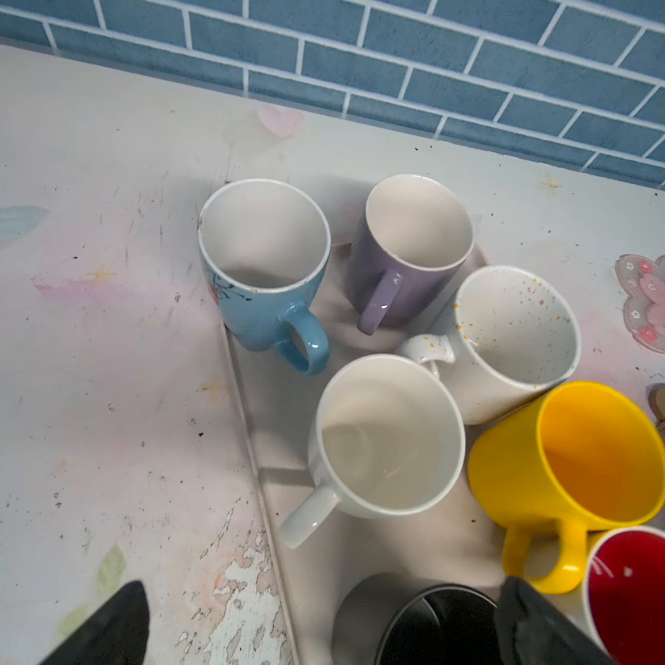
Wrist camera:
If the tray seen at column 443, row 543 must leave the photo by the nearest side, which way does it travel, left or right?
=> right
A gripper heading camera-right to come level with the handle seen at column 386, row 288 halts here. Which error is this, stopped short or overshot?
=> stopped short
